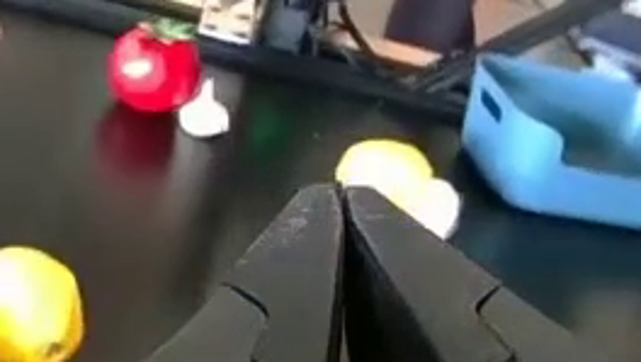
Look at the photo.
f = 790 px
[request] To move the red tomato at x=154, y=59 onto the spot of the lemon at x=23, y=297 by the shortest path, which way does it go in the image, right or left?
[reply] left
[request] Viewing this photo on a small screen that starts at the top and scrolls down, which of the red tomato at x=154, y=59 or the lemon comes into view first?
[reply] the red tomato
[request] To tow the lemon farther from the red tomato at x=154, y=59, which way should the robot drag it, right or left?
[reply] left
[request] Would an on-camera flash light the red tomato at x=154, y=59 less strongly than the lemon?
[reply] yes
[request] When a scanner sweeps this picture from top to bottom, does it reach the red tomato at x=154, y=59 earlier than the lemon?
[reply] yes
